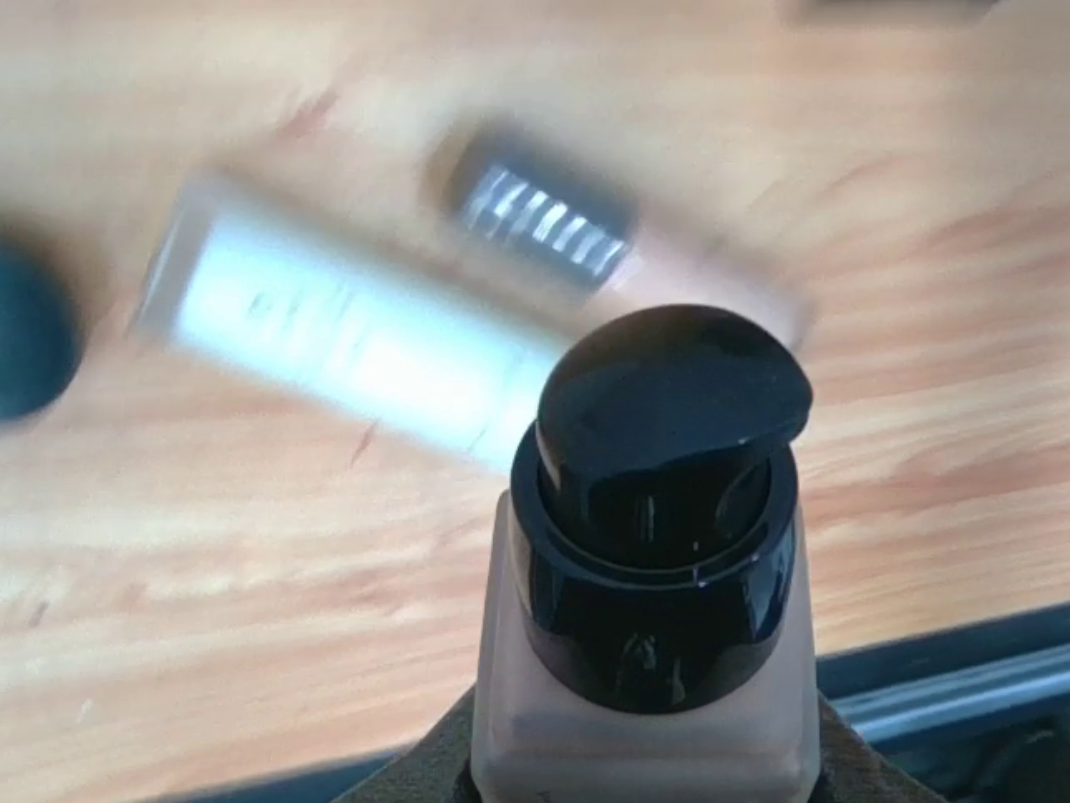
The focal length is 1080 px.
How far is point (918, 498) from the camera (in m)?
0.417
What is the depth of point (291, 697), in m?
0.352
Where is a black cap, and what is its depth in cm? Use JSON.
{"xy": [657, 486], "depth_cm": 7.7}
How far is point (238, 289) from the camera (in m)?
0.267
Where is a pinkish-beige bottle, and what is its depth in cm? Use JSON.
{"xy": [642, 747], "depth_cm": 9.2}
